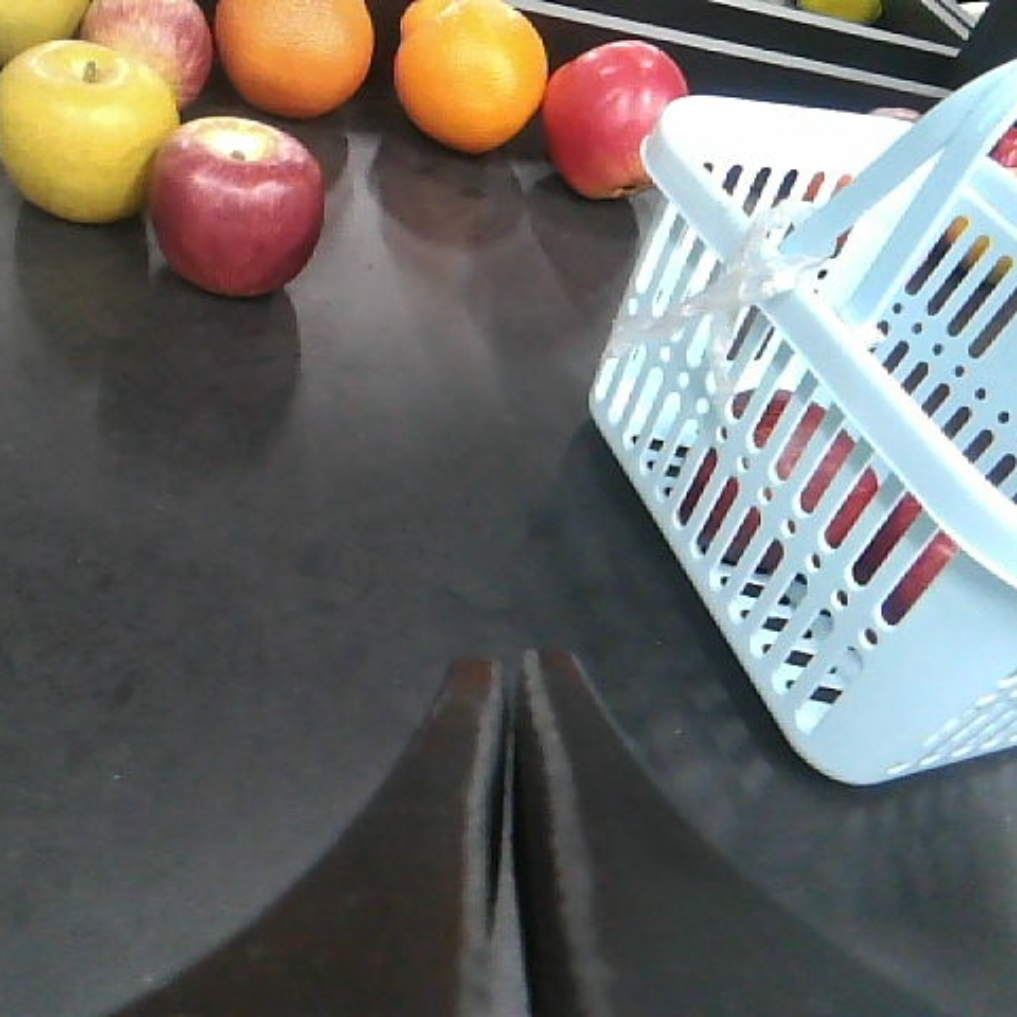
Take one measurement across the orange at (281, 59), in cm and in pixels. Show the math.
Actual size ~ 8.7 cm
Edge pixels: (221, 59), (369, 59)
Apparent size = 369 - 221 = 148 px
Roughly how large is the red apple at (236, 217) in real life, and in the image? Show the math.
Actual size ~ 8.2 cm
Edge pixels: (236, 117), (236, 295)
Apparent size = 295 - 117 = 178 px
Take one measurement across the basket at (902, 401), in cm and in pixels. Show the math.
Actual size ~ 22.9 cm
Edge pixels: (902, 123), (902, 774)
Apparent size = 774 - 123 = 651 px
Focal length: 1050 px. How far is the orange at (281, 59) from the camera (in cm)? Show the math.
Distance from the camera = focal length * actual size / apparent size = 1050 * 8.7 / 148 = 61.7 cm
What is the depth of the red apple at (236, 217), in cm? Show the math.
Distance from the camera = focal length * actual size / apparent size = 1050 * 8.2 / 178 = 48.4 cm
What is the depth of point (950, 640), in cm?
33.4
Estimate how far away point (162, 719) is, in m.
0.338
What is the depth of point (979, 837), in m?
0.406
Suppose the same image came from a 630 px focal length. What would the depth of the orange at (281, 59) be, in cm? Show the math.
Distance from the camera = focal length * actual size / apparent size = 630 * 8.7 / 148 = 37.0 cm
